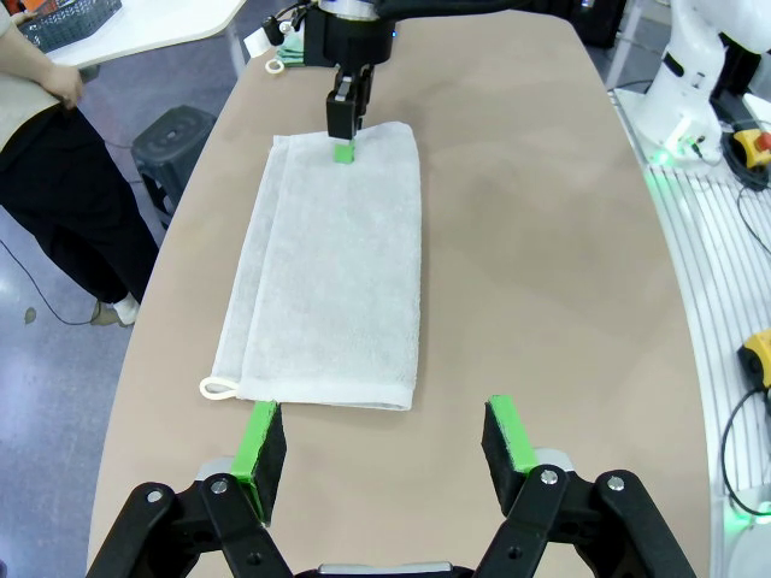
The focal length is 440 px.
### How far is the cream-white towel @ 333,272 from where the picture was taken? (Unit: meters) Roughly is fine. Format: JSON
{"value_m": 0.43}

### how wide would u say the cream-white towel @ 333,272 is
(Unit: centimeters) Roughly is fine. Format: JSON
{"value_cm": 19}

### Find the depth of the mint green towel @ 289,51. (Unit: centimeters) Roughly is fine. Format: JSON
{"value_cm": 63}

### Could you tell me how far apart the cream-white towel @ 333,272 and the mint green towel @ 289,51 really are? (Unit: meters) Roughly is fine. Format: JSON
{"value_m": 0.44}

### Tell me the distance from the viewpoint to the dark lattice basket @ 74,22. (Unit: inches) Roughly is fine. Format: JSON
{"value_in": 31}

